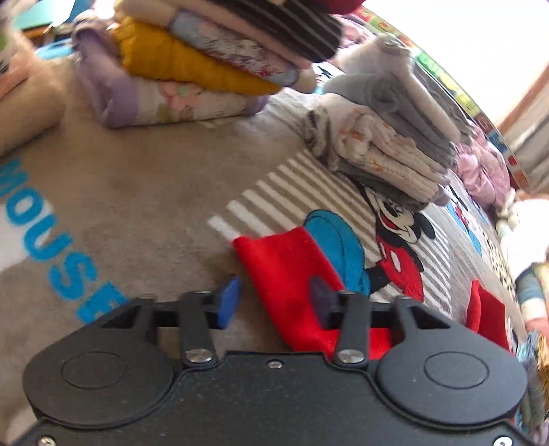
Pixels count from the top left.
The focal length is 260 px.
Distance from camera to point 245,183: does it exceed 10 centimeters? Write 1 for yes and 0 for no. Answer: 1
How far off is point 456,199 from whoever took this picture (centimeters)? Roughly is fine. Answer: roughly 71 centimeters
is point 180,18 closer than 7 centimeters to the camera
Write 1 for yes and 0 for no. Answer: 0
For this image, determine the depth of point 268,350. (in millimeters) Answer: roughly 137 millimeters
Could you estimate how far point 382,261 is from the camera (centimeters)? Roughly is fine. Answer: roughly 26 centimeters
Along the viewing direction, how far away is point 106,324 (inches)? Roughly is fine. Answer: roughly 3 inches
